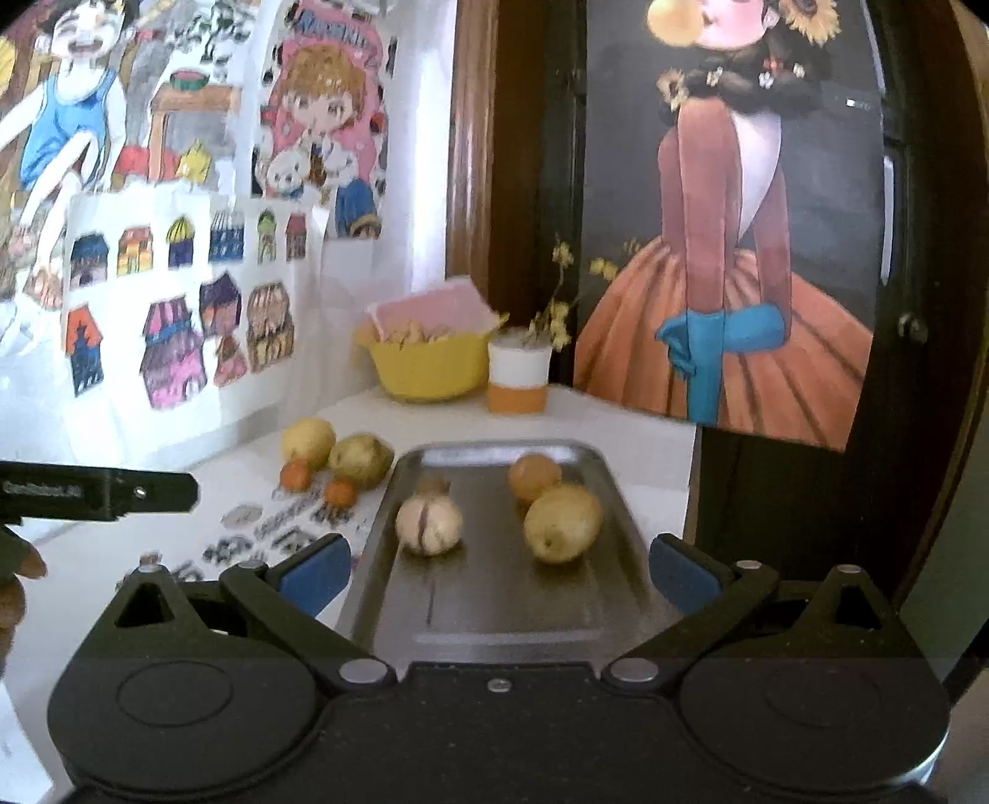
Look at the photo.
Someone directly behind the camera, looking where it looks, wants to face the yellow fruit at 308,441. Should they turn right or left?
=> left
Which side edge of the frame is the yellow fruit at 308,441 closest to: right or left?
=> left
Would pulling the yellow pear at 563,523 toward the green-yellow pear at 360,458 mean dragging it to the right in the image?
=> no
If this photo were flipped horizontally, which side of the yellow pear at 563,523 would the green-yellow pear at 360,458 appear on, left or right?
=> right
